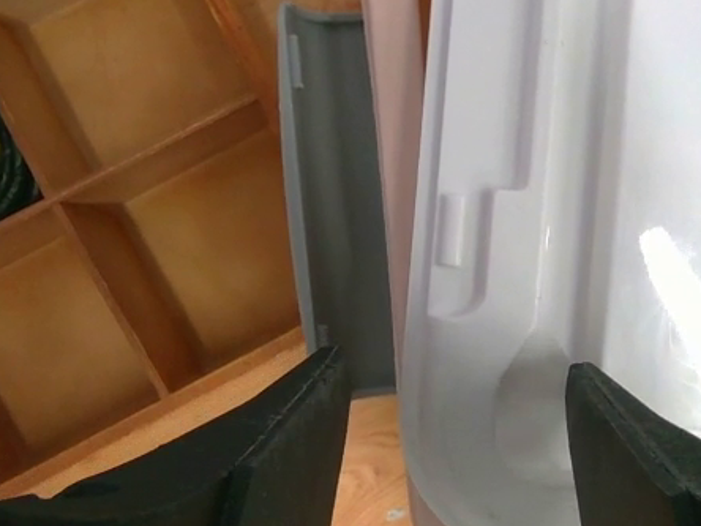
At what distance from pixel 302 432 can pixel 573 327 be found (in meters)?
0.065

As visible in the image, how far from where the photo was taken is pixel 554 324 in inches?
5.55

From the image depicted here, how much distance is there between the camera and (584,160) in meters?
0.139

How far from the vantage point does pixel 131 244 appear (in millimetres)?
306

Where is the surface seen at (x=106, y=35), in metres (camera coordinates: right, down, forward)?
(-0.100, -0.095, 0.306)

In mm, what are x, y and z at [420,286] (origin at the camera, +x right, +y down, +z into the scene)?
(15, 5, 140)

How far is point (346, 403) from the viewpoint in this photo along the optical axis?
0.146m

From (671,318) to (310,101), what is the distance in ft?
0.339

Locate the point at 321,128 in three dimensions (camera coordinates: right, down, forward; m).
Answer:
(-0.007, -0.034, 0.179)

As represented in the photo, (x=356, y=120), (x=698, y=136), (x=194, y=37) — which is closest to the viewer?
(x=698, y=136)

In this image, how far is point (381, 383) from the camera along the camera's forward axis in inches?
6.89

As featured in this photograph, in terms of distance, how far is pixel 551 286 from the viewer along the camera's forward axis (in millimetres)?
141

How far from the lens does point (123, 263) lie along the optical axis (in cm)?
29.4

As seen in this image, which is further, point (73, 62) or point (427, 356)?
point (73, 62)

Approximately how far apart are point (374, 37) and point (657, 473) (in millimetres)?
105

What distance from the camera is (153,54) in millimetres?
305

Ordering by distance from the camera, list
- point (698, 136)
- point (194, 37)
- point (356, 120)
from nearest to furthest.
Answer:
point (698, 136) → point (356, 120) → point (194, 37)

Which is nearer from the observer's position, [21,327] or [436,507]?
[436,507]

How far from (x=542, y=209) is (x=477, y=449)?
5.4cm

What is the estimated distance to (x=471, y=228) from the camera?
13.9 cm

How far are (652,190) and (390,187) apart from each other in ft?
0.184

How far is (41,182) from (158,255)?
0.058 m

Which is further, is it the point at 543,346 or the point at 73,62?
the point at 73,62
